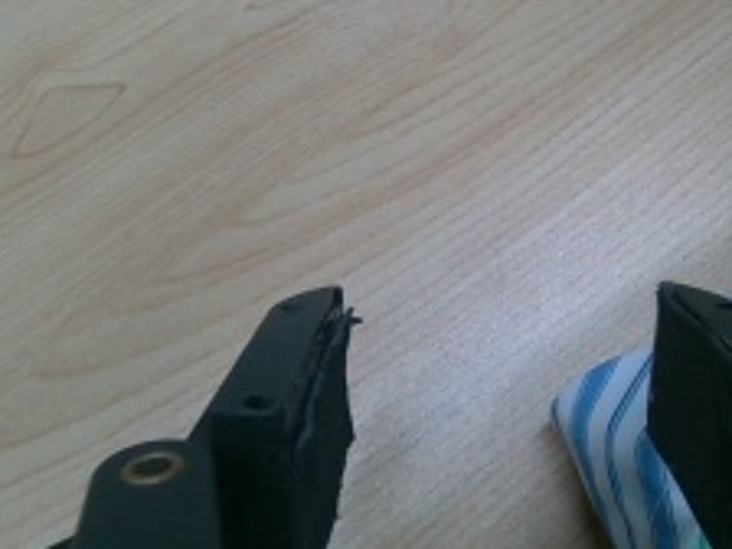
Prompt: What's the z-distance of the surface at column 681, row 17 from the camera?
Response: 0.181 metres

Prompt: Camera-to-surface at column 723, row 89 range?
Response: 0.172 metres

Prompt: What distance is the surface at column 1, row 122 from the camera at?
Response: 0.181 metres

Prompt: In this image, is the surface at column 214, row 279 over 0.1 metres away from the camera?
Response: Yes

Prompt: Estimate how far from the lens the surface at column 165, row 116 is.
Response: 0.179 metres

